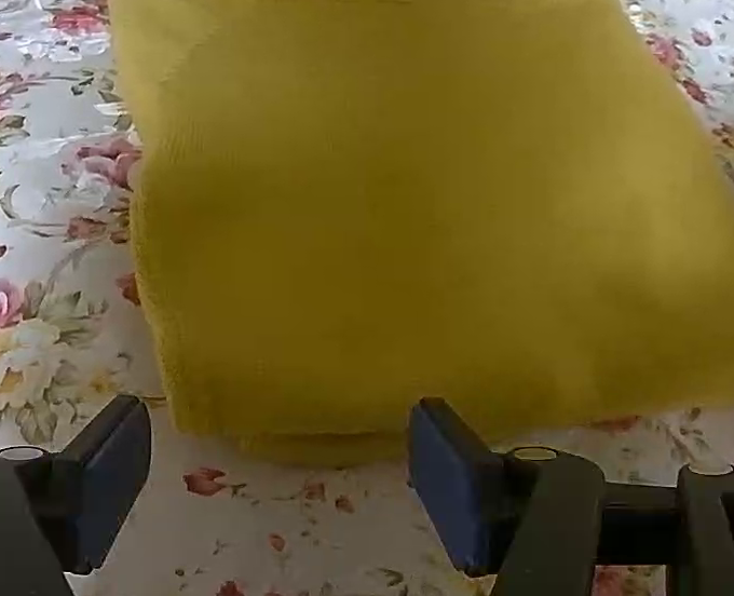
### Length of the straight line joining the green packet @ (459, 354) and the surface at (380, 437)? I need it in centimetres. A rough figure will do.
I can't find the green packet in this picture.

